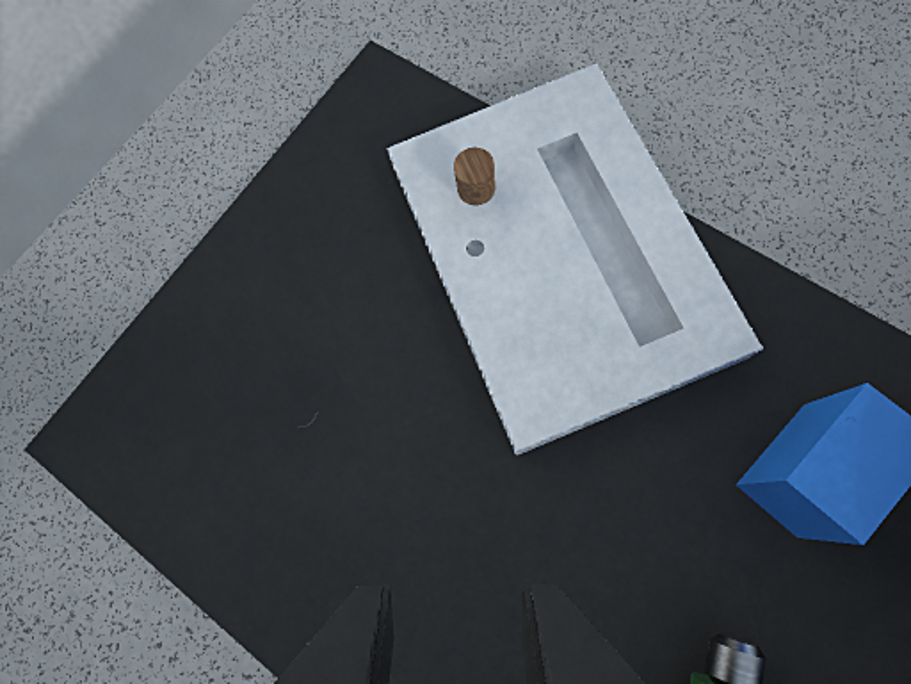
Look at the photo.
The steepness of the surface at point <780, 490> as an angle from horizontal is 90 deg.
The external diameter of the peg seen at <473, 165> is 15 millimetres.
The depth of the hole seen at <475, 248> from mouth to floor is 4 millimetres.
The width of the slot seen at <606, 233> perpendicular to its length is 17 millimetres.
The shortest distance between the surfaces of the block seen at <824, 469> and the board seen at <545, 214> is 24 millimetres.
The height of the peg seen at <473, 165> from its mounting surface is 16 millimetres.
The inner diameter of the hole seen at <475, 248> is 7 millimetres.
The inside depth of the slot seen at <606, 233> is 11 millimetres.
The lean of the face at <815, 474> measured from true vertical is 90 deg.
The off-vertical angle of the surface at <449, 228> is 90 deg.
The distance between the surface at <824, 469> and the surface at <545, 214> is 123 millimetres.
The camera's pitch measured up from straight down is 16 deg.
